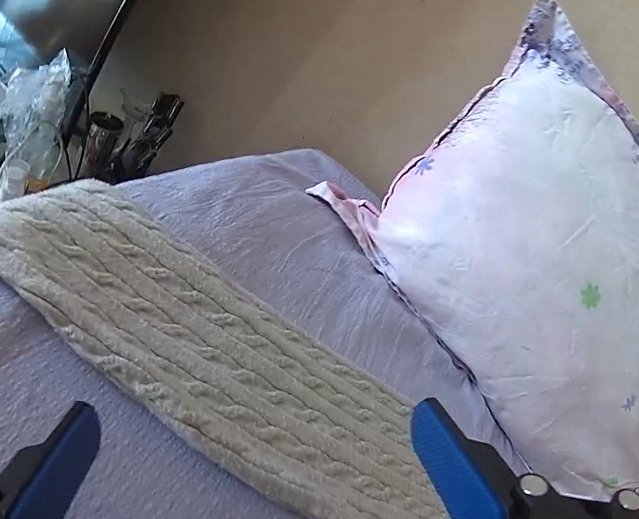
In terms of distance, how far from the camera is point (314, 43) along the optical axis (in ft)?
1.628

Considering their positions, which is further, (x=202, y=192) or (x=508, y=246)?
(x=508, y=246)

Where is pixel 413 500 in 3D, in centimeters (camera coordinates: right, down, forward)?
(6.0, 13.7, 19.6)

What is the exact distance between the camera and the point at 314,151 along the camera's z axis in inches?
18.34

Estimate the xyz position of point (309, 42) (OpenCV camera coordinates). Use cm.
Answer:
(-0.3, -30.5, 49.7)

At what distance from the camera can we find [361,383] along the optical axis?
234 mm

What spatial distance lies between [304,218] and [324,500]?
8.63 inches

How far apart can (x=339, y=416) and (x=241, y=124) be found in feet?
1.610

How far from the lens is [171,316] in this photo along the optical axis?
16.8 centimetres

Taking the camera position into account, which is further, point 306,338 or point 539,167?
point 539,167

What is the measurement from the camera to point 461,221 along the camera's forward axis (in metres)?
0.329

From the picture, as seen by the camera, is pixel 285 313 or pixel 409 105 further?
pixel 409 105

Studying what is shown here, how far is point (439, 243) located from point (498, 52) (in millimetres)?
295

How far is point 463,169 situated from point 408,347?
0.167 m

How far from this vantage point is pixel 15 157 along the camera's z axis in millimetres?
401

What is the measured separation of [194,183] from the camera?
0.837 feet

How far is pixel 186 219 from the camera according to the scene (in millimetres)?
226

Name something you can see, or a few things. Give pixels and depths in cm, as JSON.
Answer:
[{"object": "pillow", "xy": [560, 277], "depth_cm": 30.1}]
